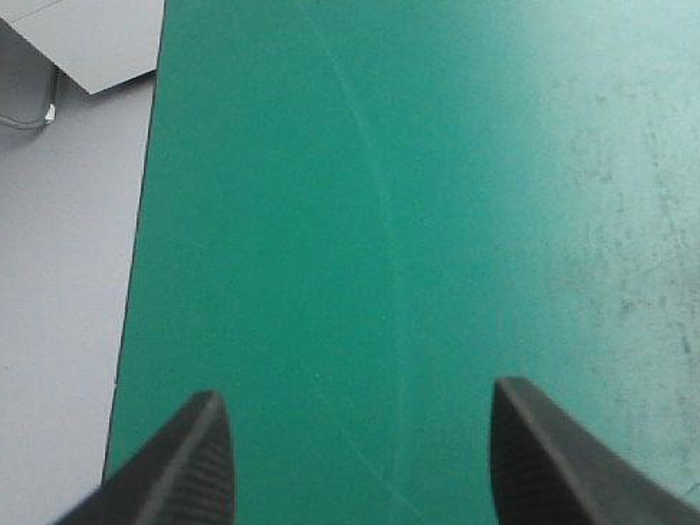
Can you estimate how far the surface at 30,299 is from the surface at 466,246? Round it. Reply in plain English. Answer: It's about 147 centimeters.
For this image, is the surface at 30,299 less than 84 centimeters away from the camera? Answer: No
Quick one: depth of the surface at 466,246? Round it. Reply in plain English. Answer: Roughly 42 centimeters from the viewpoint.
For this image, determine the depth of the surface at 627,164. Round it. Reply in plain English. Answer: I'd say 40 centimeters.
is the surface at 416,65 nearer to camera compared to the surface at 548,164 Answer: No
Could you check which is nearer to the camera, the surface at 68,504 or the surface at 536,455? Reply in plain English. Answer: That's the surface at 536,455.
